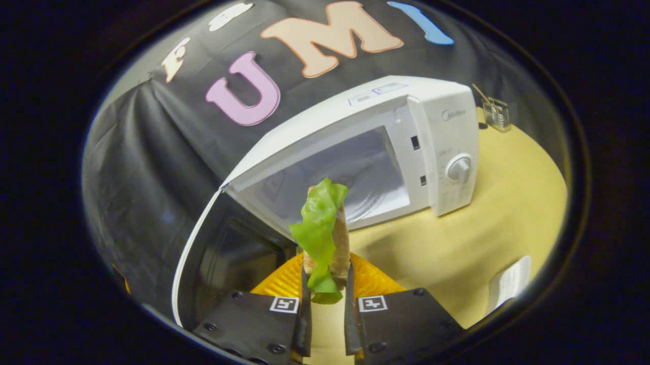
1. Judging by depth only, is point 255,240 nearer to the viewer than point 217,90? Return a boolean.
True
2. Compare the depth of point 354,224 and point 230,85. Which is farther?
Point 230,85 is the farther one.
3. Determine whether point 278,167 is positioned at a distance of less than 40 cm from the camera. Return a boolean.
True
4. Of point 274,144 and point 327,88, which lies nearer to the camera?
Point 274,144.
5. how far is point 354,224 from point 230,85 in real life
Report lengths in centimeters.
Approximately 62.3 cm.
